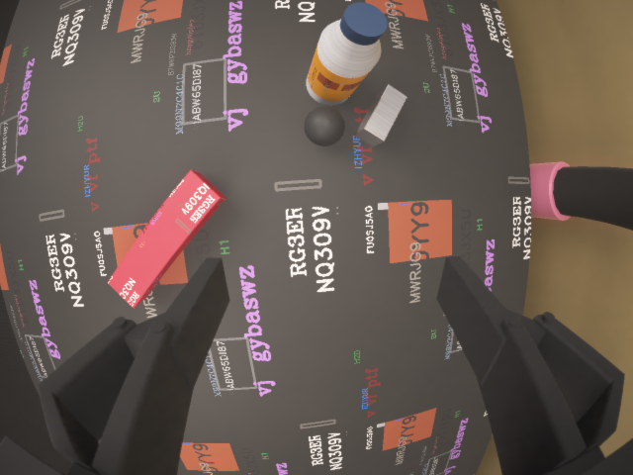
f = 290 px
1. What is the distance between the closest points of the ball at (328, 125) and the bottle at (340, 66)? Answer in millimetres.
9
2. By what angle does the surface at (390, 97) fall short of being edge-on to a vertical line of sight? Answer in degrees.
90
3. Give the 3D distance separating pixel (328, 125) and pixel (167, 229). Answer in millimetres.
171
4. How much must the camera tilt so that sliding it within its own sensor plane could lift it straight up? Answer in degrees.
79
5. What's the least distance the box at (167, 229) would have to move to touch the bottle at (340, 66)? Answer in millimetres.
134
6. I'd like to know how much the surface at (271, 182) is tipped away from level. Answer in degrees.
0
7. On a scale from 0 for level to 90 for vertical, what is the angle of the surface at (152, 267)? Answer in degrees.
0
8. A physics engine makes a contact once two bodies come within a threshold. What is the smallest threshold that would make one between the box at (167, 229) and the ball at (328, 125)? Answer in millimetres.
97
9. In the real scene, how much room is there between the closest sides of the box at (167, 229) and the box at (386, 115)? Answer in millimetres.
144
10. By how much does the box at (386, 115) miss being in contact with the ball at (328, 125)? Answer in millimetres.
15
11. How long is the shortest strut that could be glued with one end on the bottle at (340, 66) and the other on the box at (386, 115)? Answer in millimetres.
25
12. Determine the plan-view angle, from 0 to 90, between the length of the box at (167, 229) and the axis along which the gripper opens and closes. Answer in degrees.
46
